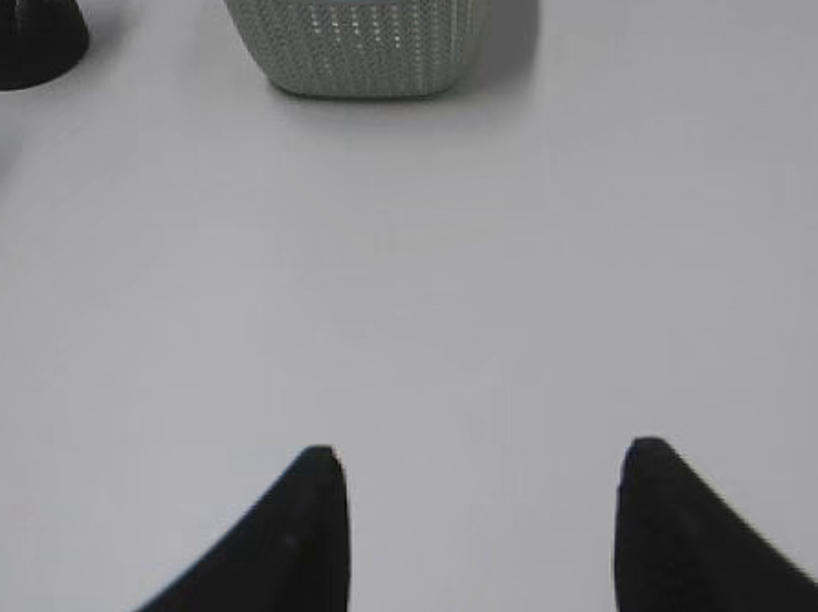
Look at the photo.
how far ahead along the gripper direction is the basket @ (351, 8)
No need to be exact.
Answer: About 38 cm.
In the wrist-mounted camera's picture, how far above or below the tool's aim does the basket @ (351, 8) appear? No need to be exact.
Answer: 3 cm up.
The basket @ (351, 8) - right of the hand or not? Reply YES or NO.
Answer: NO.
